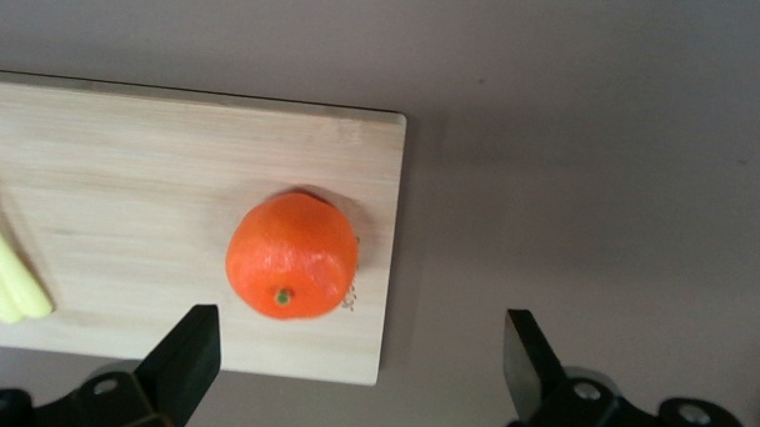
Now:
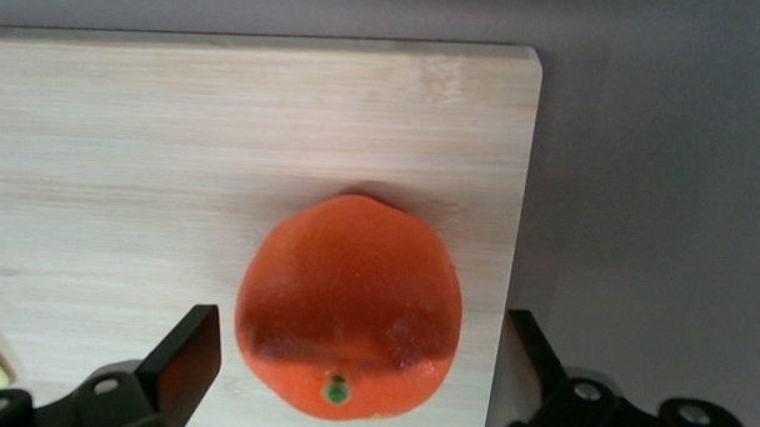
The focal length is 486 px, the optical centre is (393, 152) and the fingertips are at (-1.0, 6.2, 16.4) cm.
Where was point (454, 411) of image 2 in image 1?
[359, 333]
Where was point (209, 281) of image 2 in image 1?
[204, 242]
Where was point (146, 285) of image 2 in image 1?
[161, 244]
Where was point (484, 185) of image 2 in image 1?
[374, 190]
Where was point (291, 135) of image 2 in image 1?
[262, 156]
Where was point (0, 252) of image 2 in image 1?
[62, 219]
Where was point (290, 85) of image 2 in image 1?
[263, 129]
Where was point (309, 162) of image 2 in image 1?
[271, 172]
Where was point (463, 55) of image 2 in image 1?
[361, 119]
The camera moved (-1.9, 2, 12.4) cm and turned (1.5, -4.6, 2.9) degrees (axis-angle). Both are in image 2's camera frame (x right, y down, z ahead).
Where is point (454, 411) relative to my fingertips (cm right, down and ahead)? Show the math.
Match in image 1: (359, 333)
Lens distortion: small
With the camera's turn undone = (359, 333) rotated by (-1.5, 4.6, -2.9) degrees = (408, 348)
Shift in y = 348 - 411 = -63 px
Pixels from centre = 348 - 152 = 196 px
Depth = (focal length × move down - pixels from centre × move ahead) / shift = (486 × 2 - 196 × 12.4) / (-63) = (972 - 2430.4) / (-63) = -1458.4 / (-63) = 23.1 cm
Right of the camera = (x - centre x) × depth / focal length = (454 - 393) × 23.1 / 486 = 2.9 cm
Down from the camera = (y - centre y) × depth / focal length = (411 - 152) × 23.1 / 486 = 12.3 cm
From the fingertips = (right, down, depth) - fingertips = (2.9, 12.3, 23.1) - (-1.0, 6.2, 16.4) = (3.9, 6.1, 6.7) cm
Between the fingers? no
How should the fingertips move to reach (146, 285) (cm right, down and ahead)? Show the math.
Match in image 1: (161, 244)
Lens distortion: small
With the camera's turn undone = (161, 244) rotated by (-1.5, 4.6, -2.9) degrees = (211, 264)
Shift in x = 211 - 146 = 65 px
Pixels from centre = 211 - 393 = -182 px
Depth = (focal length × move right - pixels from centre × move ahead) / shift = (486 × (-1.9) - (-182) × 12.4) / 65 = (-923.4 - (-2256.8)) / 65 = 1333.4 / 65 = 20.5 cm
Right of the camera = (x - centre x) × depth / focal length = (146 - 393) × 20.5 / 486 = -10.4 cm
Down from the camera = (y - centre y) × depth / focal length = (285 - 152) × 20.5 / 486 = 5.6 cm
From the fingertips = (right, down, depth) - fingertips = (-10.4, 5.6, 20.5) - (-1.0, 6.2, 16.4) = (-9.4, -0.6, 4.1) cm
Between the fingers? no
